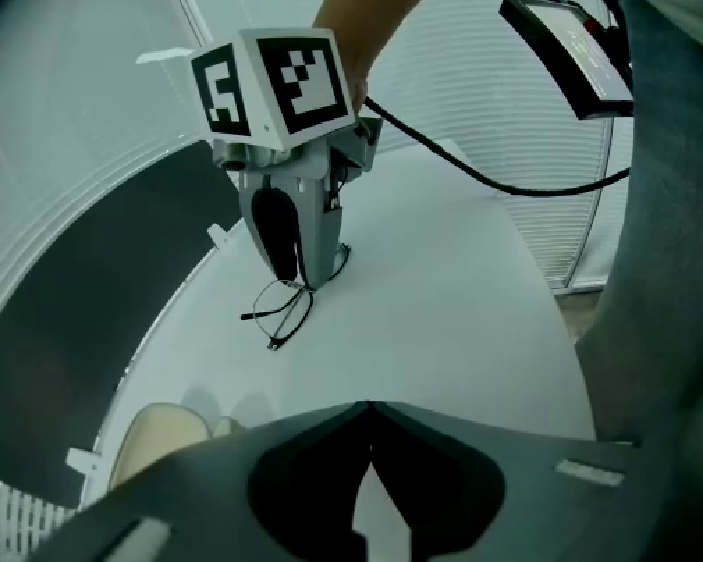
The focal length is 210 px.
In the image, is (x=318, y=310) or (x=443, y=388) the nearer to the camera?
(x=443, y=388)

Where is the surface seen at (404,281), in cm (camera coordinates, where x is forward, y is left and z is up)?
(18.2, -4.7, 0.0)

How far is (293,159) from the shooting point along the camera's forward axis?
0.130 metres

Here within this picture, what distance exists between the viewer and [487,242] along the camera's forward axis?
0.176 meters

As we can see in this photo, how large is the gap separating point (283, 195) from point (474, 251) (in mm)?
170

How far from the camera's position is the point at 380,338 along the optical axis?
0.149 meters

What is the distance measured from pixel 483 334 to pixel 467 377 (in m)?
0.032

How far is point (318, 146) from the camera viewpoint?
0.395 feet

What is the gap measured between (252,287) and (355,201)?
227mm

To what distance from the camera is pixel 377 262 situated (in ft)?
0.707

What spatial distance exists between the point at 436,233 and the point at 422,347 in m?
0.136

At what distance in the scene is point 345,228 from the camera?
0.299 m

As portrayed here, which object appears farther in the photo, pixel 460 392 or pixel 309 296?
pixel 309 296

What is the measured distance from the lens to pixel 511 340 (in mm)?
108

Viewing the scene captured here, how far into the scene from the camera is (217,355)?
21.0 cm

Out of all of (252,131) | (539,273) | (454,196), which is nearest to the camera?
(252,131)

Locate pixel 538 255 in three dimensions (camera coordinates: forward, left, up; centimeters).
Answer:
(69.5, -78.0, 12.5)

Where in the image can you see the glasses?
(283, 313)
